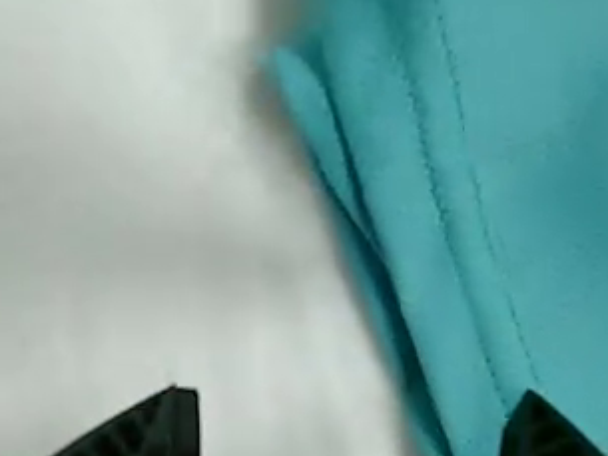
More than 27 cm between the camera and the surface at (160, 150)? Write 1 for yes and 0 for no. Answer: 0
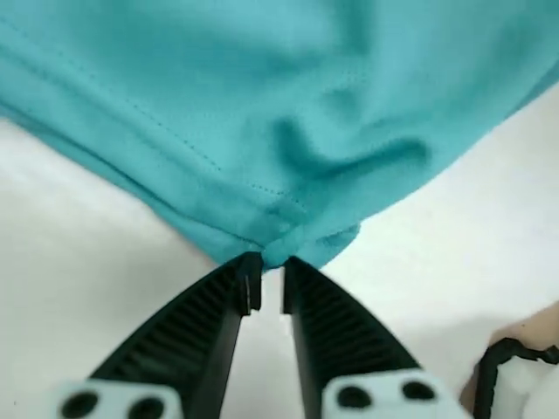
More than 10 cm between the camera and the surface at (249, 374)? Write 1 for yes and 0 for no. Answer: 1
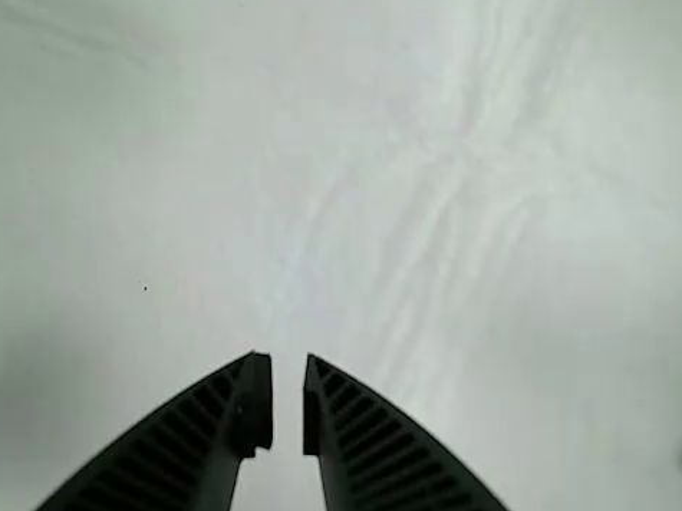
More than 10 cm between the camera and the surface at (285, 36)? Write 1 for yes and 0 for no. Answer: 1
